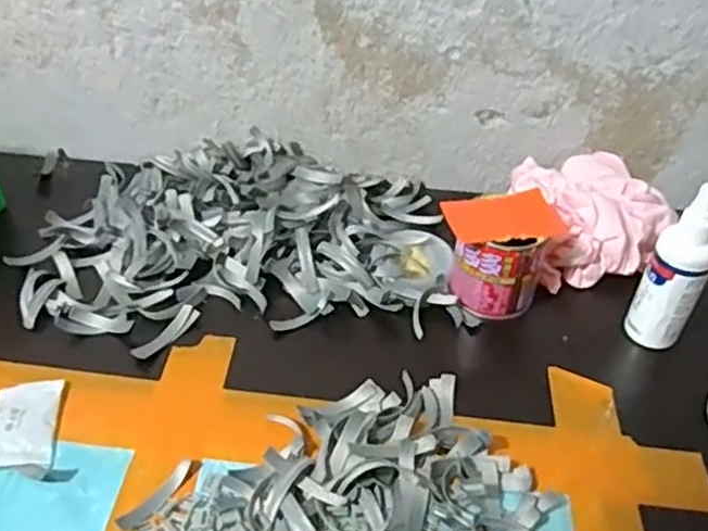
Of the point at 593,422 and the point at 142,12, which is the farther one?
the point at 142,12

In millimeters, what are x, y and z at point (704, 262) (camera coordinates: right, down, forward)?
(232, -1, 456)

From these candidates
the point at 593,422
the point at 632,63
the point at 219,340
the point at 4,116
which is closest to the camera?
the point at 593,422

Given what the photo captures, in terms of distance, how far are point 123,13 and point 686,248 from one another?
1.534ft

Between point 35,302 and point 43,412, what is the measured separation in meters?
0.101

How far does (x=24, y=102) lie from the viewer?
0.650 metres

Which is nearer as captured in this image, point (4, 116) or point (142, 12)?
point (142, 12)

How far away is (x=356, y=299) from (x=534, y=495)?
7.62 inches

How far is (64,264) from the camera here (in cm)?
55.4

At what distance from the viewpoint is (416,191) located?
648mm

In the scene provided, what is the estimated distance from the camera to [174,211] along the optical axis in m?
0.588

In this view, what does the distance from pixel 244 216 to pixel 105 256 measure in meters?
0.113

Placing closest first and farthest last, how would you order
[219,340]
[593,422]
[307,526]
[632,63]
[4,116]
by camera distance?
[307,526] → [593,422] → [219,340] → [632,63] → [4,116]

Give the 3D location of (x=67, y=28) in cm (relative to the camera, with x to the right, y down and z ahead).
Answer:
(-23.6, -19.5, 60.2)

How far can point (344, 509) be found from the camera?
0.396 m

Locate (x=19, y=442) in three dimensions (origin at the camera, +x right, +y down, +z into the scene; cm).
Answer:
(-20.1, 10.7, 42.7)

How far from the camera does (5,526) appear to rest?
1.292 ft

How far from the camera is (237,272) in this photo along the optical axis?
21.37 inches

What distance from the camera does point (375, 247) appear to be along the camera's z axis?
0.563 metres

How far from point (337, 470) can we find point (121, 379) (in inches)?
6.58

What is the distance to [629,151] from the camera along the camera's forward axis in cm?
61.1

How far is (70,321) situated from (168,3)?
265mm

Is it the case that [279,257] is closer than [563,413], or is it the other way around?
[563,413]
